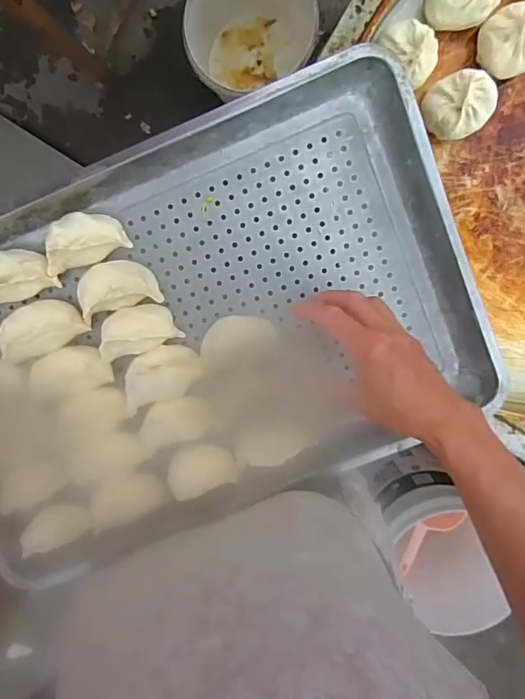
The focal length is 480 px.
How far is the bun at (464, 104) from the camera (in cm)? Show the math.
Endpoints: (420, 104), (497, 104)
Real size ~ 8.1 cm
Size in pixels = 497 - 420 = 77 px
Distance from the camera = focal length * real size / size in pixels = 480 * 8.1 / 77 = 50.5 cm
